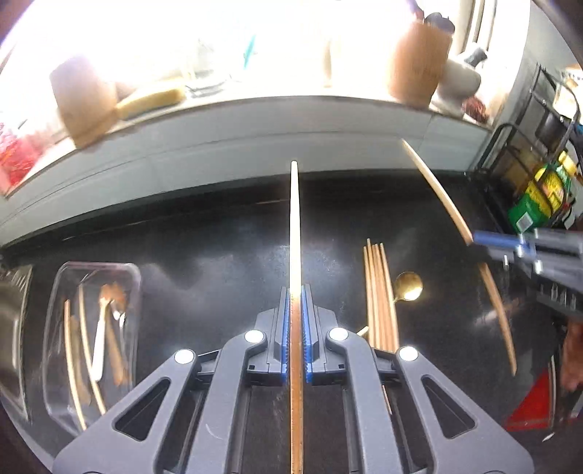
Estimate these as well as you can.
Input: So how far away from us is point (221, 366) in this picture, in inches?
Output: 2.5
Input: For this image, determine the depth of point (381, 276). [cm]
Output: 29.3
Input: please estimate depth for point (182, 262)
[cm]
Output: 29.3
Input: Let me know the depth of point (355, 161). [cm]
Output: 34.9
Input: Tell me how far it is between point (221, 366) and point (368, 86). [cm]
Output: 37.9
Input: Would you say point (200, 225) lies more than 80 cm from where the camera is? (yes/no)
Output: No
